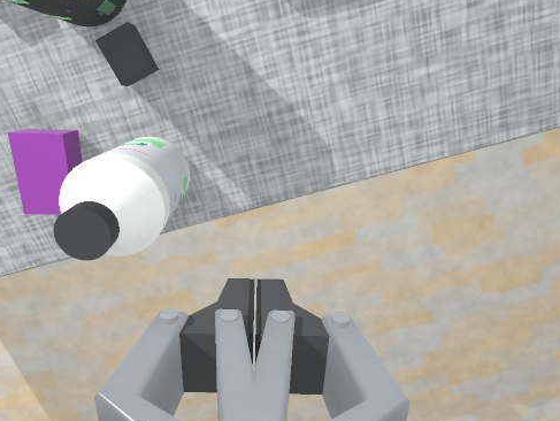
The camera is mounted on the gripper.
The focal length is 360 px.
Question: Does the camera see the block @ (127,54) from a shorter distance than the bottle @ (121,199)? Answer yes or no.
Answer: no

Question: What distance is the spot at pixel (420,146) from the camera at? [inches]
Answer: 13.1 in

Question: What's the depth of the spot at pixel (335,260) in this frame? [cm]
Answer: 107.6 cm

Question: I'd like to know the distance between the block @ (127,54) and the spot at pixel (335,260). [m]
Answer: 0.893 m

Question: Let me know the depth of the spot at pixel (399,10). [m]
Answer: 0.297 m

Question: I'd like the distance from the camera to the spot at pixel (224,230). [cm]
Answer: 102.0 cm

